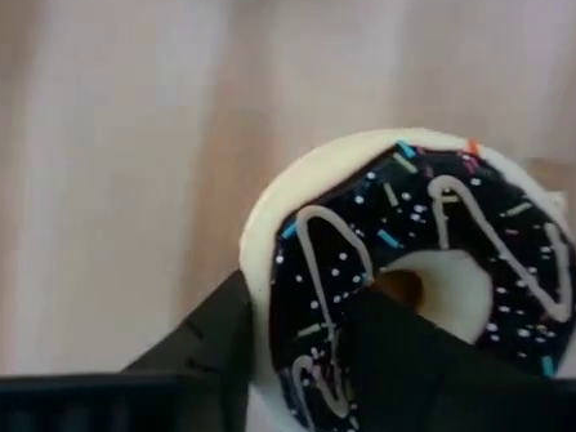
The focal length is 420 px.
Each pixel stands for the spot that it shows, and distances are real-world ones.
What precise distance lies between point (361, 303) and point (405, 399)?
0.023 m

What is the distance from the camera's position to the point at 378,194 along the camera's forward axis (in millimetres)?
90

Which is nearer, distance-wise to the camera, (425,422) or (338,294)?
(425,422)

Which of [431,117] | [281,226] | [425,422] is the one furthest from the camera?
[431,117]

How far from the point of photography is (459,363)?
0.065 metres

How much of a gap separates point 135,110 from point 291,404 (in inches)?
3.29

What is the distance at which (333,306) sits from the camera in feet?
0.305

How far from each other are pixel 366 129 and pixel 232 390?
83mm

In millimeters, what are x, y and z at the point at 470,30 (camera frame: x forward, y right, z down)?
(120, 51, -52)

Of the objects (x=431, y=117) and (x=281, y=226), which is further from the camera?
(x=431, y=117)

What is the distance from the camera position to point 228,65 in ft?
0.362

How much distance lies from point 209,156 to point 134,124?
21mm

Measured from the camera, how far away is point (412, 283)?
115 millimetres

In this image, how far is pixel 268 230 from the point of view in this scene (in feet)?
0.310

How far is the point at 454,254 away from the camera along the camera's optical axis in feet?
0.319

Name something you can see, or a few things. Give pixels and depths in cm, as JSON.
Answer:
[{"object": "small chocolate-frosted donut", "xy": [414, 258], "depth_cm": 9.8}]

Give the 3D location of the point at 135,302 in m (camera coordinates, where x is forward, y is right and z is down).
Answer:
(0.116, -0.043, 0.025)

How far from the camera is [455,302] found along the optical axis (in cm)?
10.7
